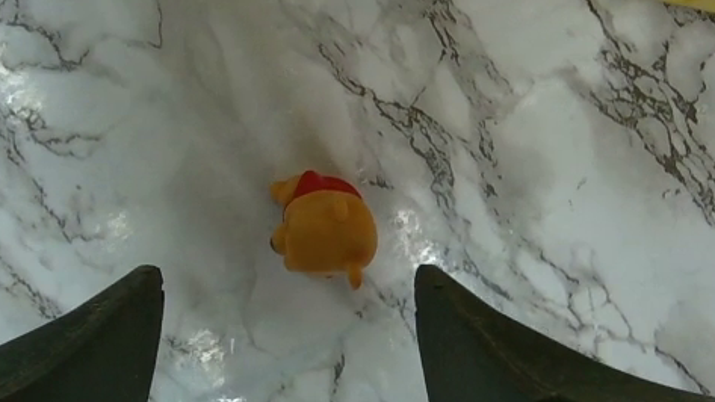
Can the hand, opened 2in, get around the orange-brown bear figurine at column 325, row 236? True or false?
True.

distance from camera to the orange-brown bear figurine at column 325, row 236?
6.0in.

